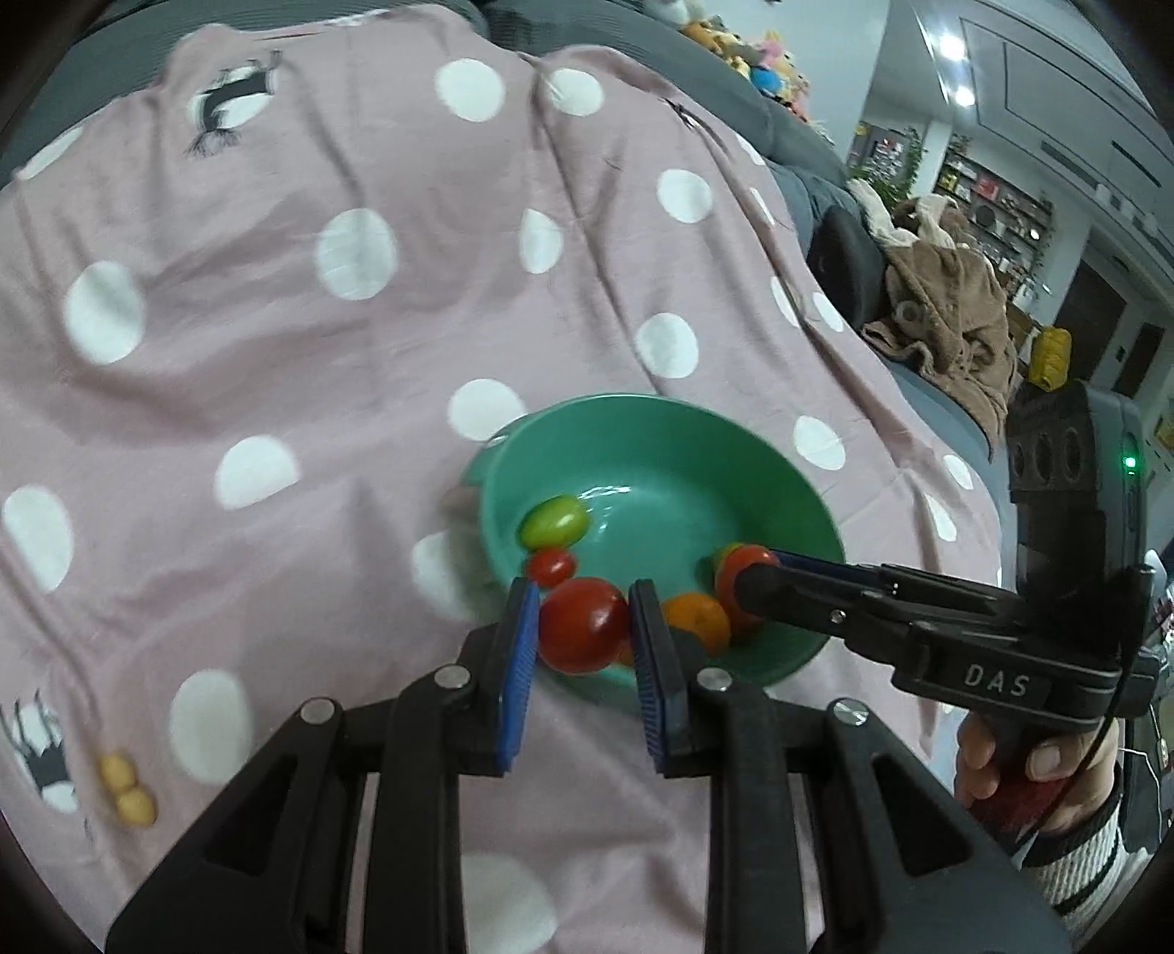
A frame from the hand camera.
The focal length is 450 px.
Query: Towing the red tomato at (x=585, y=610) and the yellow-green tomato at (x=560, y=521) away from the lens together, is the yellow-green tomato at (x=560, y=521) the trailing one?
(a) yes
(b) no
Result: (b) no
Query: Is the claim 'the yellow-green tomato at (x=560, y=521) is nearer the camera than the red tomato at (x=585, y=610)' false?
(a) yes
(b) no
Result: (a) yes
